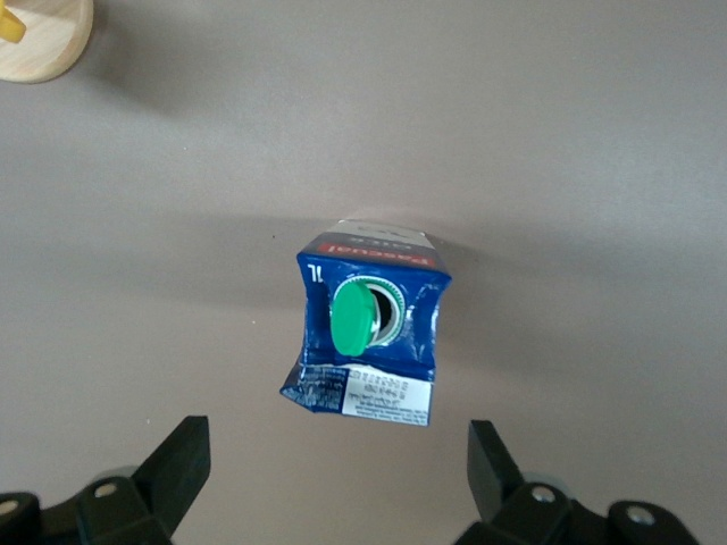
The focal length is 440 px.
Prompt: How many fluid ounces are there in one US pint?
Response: 16 US fluid ounces

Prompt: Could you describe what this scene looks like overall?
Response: A mostly blue drink carton sits in the middle of a plain greyish surface, seen from above. Two black gripper fingers reach in from the bottom corners, and part of a round, light wooden object with something yellow on it shows at the top left.

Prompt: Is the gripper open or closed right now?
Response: The gripper is open, with its two fingers spread well apart.

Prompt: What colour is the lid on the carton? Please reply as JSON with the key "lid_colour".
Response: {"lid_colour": "green"}

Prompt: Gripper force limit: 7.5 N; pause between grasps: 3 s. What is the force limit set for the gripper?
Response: 7.5 N

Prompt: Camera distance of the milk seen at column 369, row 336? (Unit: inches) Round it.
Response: 7 in

